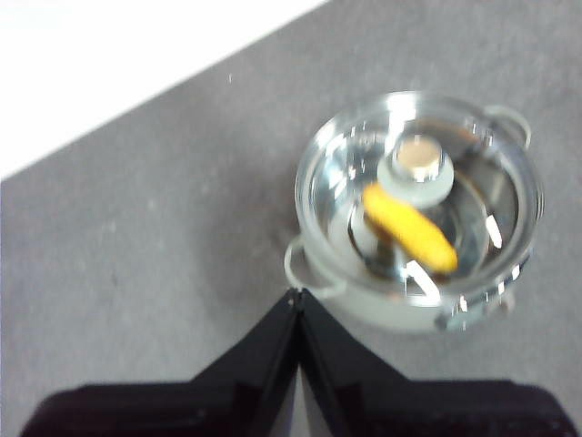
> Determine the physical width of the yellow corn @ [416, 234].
0.039 metres
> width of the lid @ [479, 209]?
0.239 metres
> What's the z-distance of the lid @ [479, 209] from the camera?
0.494 metres
